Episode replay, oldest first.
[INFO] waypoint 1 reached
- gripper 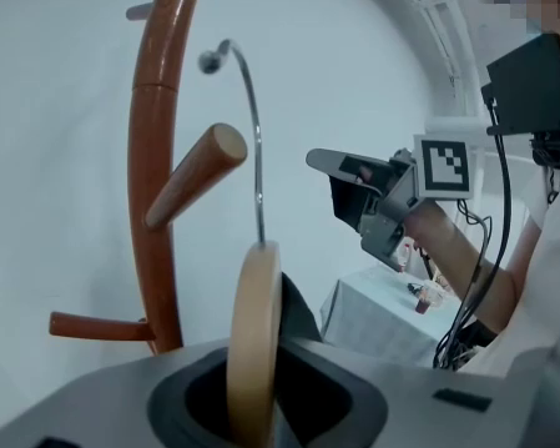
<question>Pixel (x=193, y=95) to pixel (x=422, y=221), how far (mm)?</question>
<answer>549 millimetres</answer>
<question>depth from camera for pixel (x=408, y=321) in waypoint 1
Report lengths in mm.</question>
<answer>623 millimetres</answer>
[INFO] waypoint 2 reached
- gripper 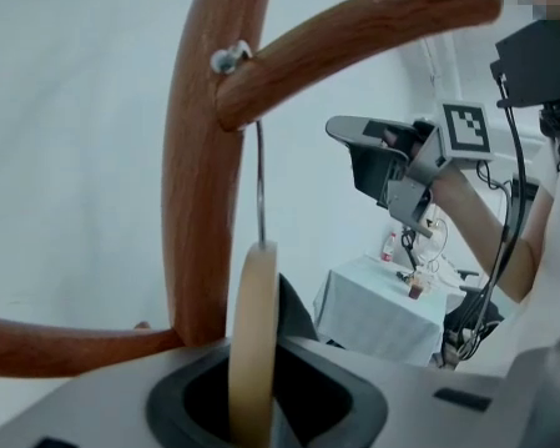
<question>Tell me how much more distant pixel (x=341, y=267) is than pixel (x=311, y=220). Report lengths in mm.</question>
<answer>198 millimetres</answer>
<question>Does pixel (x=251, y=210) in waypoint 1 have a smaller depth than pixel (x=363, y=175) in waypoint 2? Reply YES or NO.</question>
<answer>NO</answer>
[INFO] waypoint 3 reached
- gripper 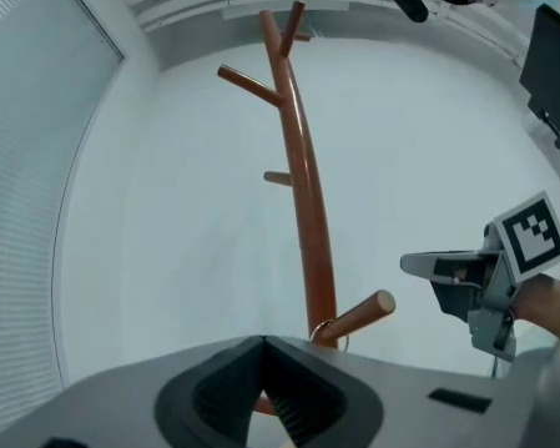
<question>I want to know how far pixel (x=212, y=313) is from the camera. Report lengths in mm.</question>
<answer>513 millimetres</answer>
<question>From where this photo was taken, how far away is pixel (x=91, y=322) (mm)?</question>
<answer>345 millimetres</answer>
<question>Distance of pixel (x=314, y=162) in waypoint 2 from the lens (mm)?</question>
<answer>686 millimetres</answer>
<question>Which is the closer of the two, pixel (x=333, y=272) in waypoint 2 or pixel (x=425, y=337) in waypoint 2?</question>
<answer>pixel (x=425, y=337) in waypoint 2</answer>
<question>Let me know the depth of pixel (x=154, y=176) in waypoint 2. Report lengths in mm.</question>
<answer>356 millimetres</answer>
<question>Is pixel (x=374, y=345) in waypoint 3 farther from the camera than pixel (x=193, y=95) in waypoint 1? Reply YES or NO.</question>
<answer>YES</answer>
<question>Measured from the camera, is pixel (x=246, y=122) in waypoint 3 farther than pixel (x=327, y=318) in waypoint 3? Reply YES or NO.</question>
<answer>YES</answer>
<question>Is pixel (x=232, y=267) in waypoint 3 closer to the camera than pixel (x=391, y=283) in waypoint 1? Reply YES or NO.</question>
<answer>YES</answer>
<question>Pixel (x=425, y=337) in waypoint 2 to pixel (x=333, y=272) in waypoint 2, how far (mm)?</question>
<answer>486 millimetres</answer>
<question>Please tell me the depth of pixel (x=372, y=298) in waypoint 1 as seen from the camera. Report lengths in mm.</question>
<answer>762 millimetres</answer>
